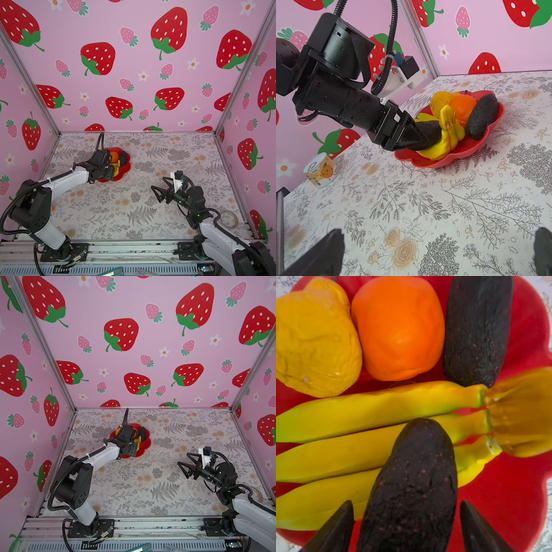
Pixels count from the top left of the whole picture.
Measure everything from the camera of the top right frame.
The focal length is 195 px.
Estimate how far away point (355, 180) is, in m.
0.51
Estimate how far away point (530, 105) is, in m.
0.45
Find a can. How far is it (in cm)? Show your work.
Position in the image: (319, 170)
Edges: (311, 160), (329, 179)
Size in the image = √((329 - 311)² + (179 - 160)²) = 26 px
Real size ≈ 7.3 cm
Depth = focal length × real size / size in the image = 195 × 7.3 / 26 = 54.8 cm
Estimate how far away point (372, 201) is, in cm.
41.8
